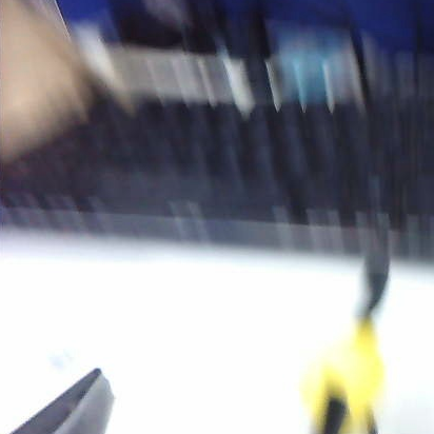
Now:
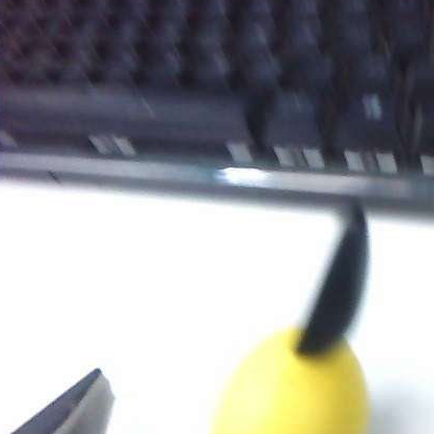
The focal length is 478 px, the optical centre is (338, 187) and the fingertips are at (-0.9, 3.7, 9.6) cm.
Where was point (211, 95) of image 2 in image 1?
[261, 176]
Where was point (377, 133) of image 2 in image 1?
[377, 200]
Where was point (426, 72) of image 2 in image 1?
[408, 163]
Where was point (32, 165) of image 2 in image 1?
[119, 223]
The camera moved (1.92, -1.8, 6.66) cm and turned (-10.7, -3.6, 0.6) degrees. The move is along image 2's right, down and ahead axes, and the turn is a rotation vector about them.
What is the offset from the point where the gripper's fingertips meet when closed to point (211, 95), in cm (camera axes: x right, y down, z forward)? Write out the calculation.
Same point in image 1: (261, 176)
Lens distortion: small
With the camera's turn undone = (261, 176) rotated by (10.7, 3.6, -0.6) degrees = (290, 86)
Parallax in x = 290 − 211 = 79 px
Pixels from centre = 290 − 338 = -48 px
Depth = (focal length × move right − pixels from centre × move ahead) / parallax = (478 × 1.92 − (-48) × 6.66) / 79 = (917.76 − (-319.68)) / 79 = 1237.44 / 79 = 15.7 cm
Right of the camera = (x − centre x) × depth / focal length = (211 − 338) × 15.7 / 478 = -4.2 cm
Down from the camera = (y − centre y) × depth / focal length = (95 − 187) × 15.7 / 478 = -3.0 cm
Offset = (right, down, depth) − fingertips = (-4.2, -3.0, 15.7) − (-0.9, 3.7, 9.6) = (-3.3, -6.7, 6.1) cm
Between the fingers? no
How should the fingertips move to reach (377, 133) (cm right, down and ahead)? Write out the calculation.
Same point in image 1: (377, 200)
Lens distortion: small
With the camera's turn undone = (377, 200) rotated by (10.7, 3.6, -0.6) degrees = (408, 109)
Parallax in x = 408 − 377 = 31 px
Pixels from centre = 408 − 338 = 70 px
Depth = (focal length × move right − pixels from centre × move ahead) / parallax = (478 × 1.92 − 70 × 6.66) / 31 = (917.76 − 466.2) / 31 = 451.56 / 31 = 14.6 cm
Right of the camera = (x − centre x) × depth / focal length = (377 − 338) × 14.6 / 478 = 1.2 cm
Down from the camera = (y − centre y) × depth / focal length = (133 − 187) × 14.6 / 478 = -1.6 cm
Offset = (right, down, depth) − fingertips = (1.2, -1.6, 14.6) − (-0.9, 3.7, 9.6) = (2.1, -5.3, 5.0) cm
Between the fingers? no
